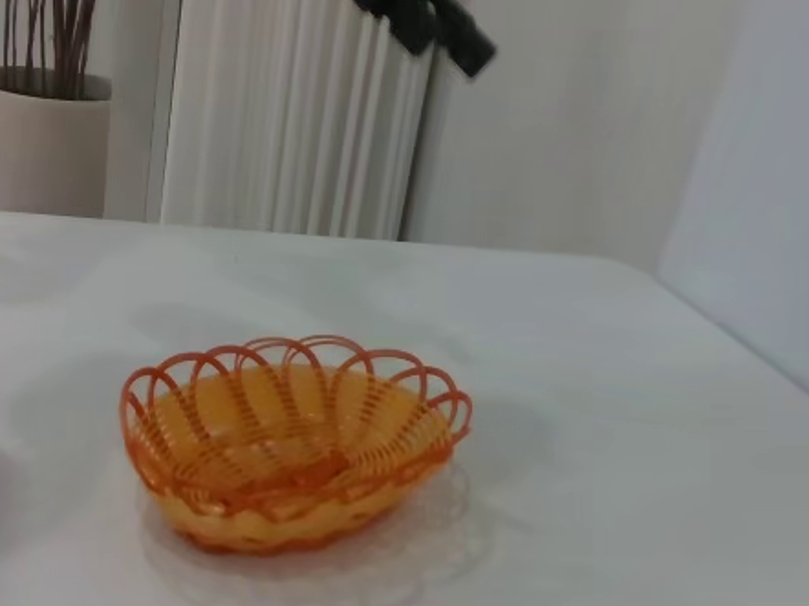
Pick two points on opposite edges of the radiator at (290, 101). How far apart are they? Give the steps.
Physical span ≈ 37.9 cm
Edges: (174, 91), (422, 113)
Span in the image = sqrt((422 - 174)^2 + (113 - 91)^2) = 249 px
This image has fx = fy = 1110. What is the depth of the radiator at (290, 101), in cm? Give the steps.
Depth = focal length * physical span / span in the image = 1110 * 37.9 / 249 = 169.0 cm
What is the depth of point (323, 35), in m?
1.559
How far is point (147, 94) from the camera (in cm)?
209.5
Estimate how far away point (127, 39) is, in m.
2.063
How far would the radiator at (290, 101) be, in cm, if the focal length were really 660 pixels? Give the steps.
Depth = focal length * physical span / span in the image = 660 * 37.9 / 249 = 100.5 cm
